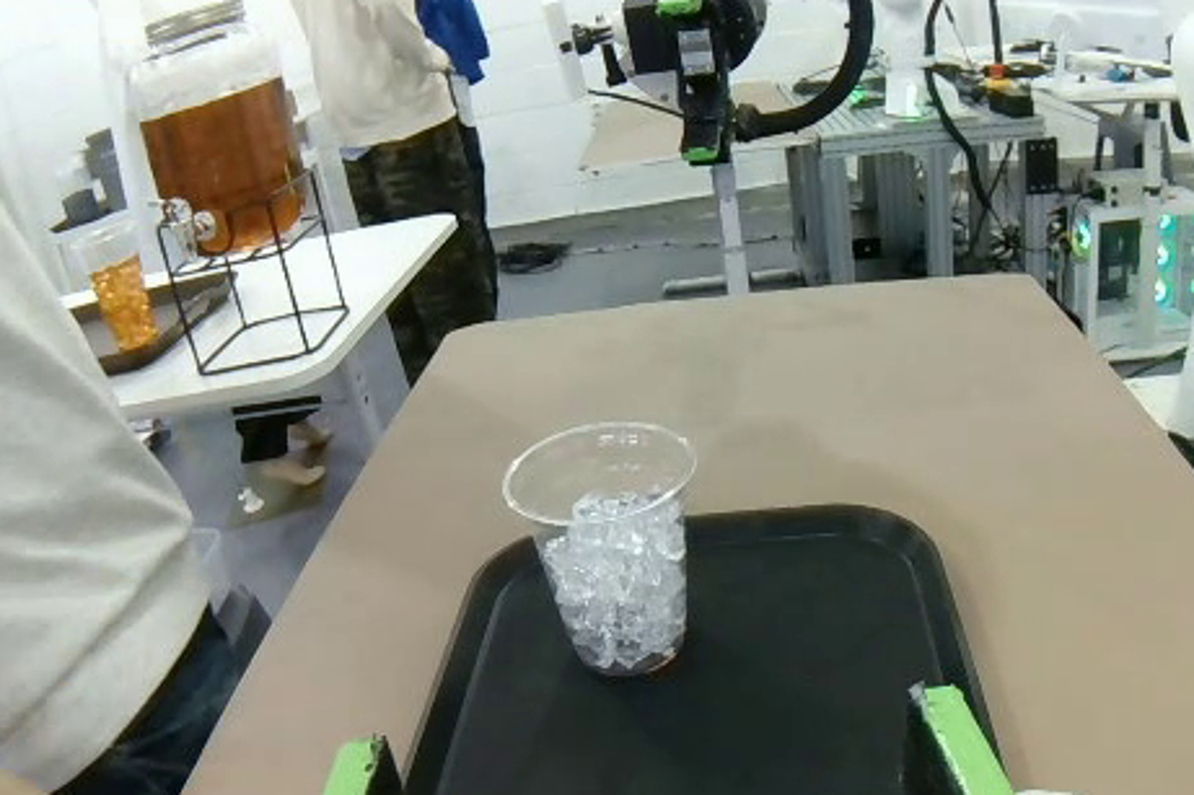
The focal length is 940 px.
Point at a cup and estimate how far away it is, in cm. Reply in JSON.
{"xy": [607, 550], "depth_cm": 42.8}
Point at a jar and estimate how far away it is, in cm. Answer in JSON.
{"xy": [226, 130], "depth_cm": 82.0}
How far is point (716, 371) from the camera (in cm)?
76.3
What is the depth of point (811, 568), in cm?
52.1
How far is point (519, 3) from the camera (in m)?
3.52
